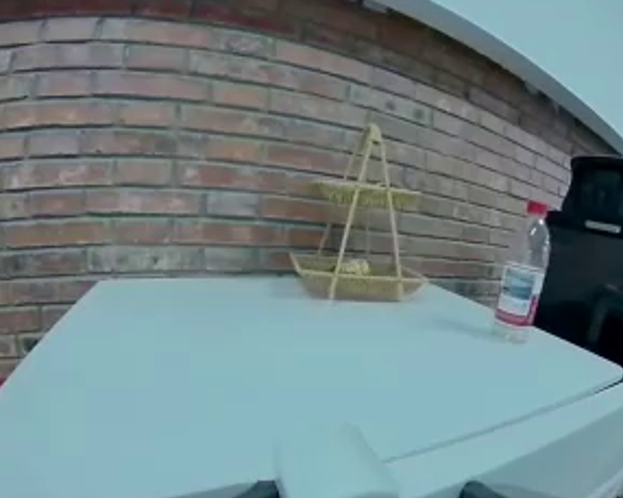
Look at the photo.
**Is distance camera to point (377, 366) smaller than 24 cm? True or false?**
False

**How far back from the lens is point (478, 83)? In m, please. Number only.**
0.890

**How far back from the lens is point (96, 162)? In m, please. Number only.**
0.630

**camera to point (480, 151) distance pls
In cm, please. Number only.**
92.8

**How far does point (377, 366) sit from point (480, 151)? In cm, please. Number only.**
84.3

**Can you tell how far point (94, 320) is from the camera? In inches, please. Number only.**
17.2

